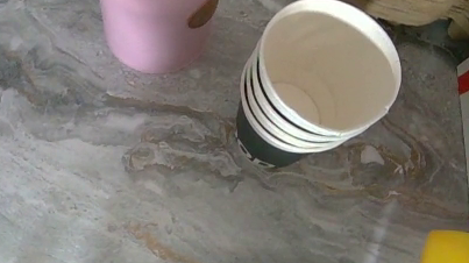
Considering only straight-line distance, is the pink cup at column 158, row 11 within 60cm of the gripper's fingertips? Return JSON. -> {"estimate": true}
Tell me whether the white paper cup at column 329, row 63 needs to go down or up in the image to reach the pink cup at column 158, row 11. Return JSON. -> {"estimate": "up"}
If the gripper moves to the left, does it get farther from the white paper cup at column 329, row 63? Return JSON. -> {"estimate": true}
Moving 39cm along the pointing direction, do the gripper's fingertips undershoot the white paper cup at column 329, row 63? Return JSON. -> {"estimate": false}
